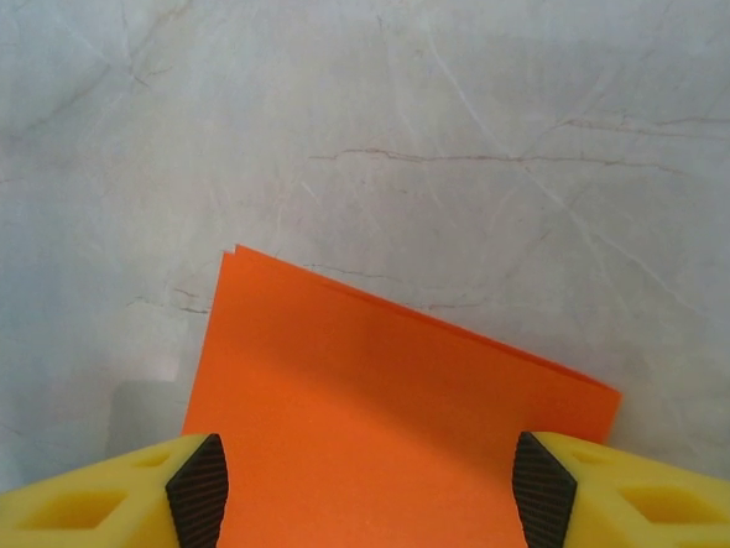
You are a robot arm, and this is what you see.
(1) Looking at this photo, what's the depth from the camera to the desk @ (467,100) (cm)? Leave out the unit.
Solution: 9.7
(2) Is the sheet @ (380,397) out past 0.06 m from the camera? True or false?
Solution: True.
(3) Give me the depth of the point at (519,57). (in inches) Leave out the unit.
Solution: 3.6
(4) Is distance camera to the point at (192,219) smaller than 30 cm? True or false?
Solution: True.
